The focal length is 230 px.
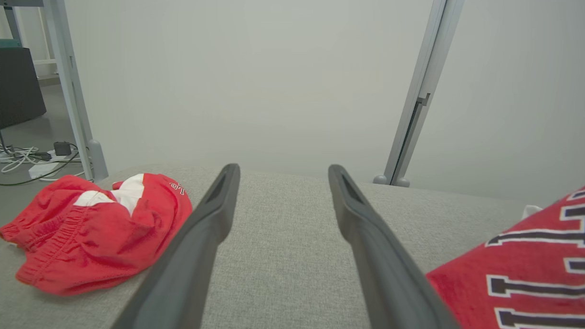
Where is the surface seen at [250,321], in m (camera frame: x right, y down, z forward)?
(-0.035, 0.130, 0.195)

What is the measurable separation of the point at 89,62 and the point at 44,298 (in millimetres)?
729

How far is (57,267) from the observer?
181 millimetres

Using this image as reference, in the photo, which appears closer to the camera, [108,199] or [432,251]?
[108,199]

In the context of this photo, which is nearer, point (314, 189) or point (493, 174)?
point (314, 189)

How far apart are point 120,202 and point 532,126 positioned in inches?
37.21

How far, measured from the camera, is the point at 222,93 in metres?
0.663

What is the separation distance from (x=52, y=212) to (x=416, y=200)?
1.663 ft

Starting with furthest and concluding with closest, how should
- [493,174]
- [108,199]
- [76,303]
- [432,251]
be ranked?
[493,174] > [432,251] > [108,199] > [76,303]

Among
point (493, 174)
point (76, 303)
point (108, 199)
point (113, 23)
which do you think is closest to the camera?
point (76, 303)

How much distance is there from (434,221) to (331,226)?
0.156 meters

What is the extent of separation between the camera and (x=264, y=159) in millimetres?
748

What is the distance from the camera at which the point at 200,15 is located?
1.896 feet

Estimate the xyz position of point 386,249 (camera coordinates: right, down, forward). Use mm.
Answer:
(27, 24, 68)

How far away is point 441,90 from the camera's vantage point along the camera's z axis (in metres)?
0.610

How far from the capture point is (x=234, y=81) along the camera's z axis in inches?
25.42

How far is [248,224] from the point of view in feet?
0.977

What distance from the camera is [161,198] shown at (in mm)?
283

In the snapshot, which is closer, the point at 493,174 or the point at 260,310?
the point at 260,310

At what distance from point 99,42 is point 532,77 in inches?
46.32

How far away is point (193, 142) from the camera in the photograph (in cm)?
74.0

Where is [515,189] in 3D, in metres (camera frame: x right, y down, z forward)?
(0.698, 0.078, 0.714)

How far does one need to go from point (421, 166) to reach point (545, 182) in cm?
39.8
